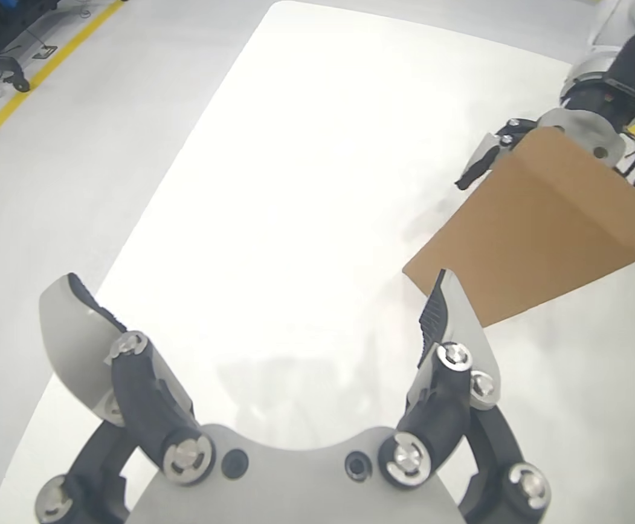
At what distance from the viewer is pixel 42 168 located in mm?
1078

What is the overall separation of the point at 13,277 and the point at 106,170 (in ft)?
1.69

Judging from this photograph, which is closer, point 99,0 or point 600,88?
point 600,88

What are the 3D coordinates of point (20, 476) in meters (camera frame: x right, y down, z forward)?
(-0.232, 0.170, 0.190)

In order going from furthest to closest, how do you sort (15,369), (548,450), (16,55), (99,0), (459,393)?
(99,0) > (16,55) > (15,369) > (548,450) > (459,393)

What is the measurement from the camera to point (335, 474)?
0.189 ft

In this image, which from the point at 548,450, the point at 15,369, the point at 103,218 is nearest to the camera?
the point at 548,450

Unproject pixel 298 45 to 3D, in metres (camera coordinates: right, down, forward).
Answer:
(-0.029, -0.350, 0.453)

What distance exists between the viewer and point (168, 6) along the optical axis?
165.5cm

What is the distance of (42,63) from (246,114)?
1984 millimetres

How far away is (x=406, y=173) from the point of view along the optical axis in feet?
1.17

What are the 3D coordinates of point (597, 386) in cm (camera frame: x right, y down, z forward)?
(26.4, 11.7, 26.8)

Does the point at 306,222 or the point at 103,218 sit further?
the point at 103,218

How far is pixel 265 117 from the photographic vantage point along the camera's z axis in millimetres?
375

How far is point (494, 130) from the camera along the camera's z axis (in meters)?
0.40

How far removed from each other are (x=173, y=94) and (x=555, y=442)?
1.66 meters

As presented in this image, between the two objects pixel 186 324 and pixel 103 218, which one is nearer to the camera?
pixel 186 324

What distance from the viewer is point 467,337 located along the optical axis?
3.73 inches

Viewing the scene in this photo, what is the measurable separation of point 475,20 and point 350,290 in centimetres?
224.1

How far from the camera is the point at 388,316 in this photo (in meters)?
0.28

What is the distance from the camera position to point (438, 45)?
48.3 cm

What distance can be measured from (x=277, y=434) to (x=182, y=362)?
100 millimetres

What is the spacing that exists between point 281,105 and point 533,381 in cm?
42.4
